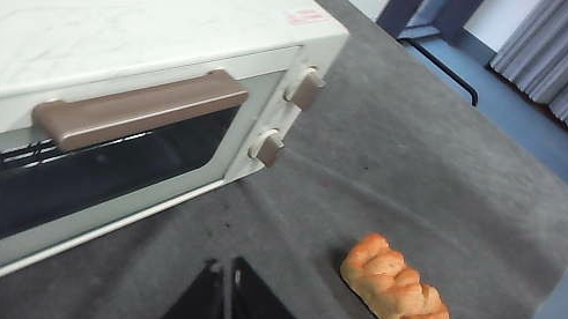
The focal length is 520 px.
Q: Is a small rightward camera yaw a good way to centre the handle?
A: no
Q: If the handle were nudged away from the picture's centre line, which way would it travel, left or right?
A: left
